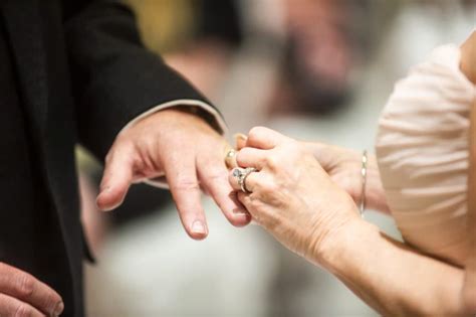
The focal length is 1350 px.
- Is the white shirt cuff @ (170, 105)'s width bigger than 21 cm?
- no
